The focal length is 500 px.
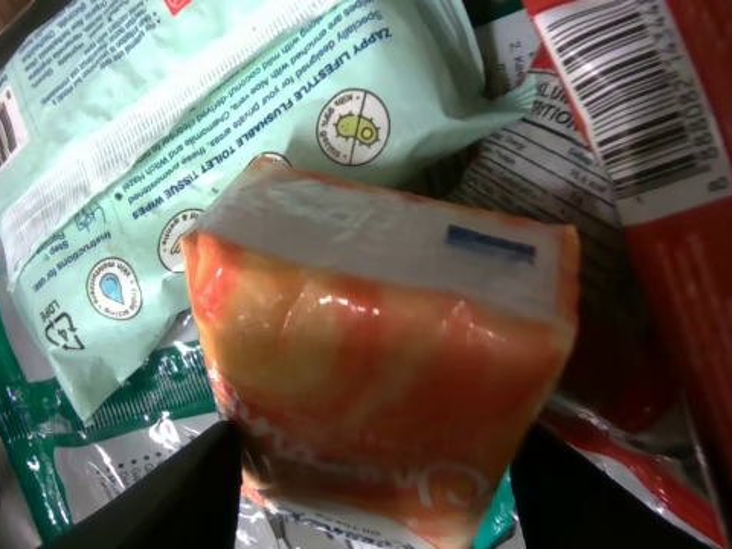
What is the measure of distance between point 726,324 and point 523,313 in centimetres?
3.2

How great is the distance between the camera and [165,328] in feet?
0.341

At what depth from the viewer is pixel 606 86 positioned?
69 millimetres

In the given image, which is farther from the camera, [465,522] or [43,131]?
[43,131]

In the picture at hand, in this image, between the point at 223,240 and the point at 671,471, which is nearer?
the point at 223,240

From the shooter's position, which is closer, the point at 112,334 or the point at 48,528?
the point at 112,334

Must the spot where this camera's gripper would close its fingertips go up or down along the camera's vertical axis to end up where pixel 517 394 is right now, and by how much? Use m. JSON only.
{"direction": "up", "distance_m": 0.018}

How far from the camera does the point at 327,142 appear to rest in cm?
8.5

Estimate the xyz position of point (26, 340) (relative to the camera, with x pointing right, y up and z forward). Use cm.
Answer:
(-9.5, -1.9, 14.0)

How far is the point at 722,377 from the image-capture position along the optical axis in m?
0.069

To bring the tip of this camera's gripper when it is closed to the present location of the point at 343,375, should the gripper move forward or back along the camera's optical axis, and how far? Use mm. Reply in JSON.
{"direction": "back", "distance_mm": 27}

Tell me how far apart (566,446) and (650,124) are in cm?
5.1

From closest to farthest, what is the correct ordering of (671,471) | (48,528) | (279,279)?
(279,279) → (671,471) → (48,528)

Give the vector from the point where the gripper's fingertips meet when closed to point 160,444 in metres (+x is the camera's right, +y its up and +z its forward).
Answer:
(-0.056, -0.012, 0.039)

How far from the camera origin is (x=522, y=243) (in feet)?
0.228

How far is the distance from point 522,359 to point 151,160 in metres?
0.076

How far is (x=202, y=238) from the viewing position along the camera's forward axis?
6.8cm

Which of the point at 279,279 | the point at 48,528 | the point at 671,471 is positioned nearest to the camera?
the point at 279,279

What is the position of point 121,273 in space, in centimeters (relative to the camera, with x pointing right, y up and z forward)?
(-4.8, 0.0, 9.7)

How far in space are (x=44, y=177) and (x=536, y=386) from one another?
0.101 meters

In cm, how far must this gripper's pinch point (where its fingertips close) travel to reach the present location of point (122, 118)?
8.0

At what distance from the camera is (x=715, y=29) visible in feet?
0.213

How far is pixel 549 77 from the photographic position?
0.280 ft

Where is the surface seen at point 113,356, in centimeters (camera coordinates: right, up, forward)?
(-5.5, -1.8, 10.8)

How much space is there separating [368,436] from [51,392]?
4.32 inches

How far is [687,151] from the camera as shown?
67 millimetres

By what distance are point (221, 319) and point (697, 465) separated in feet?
0.268
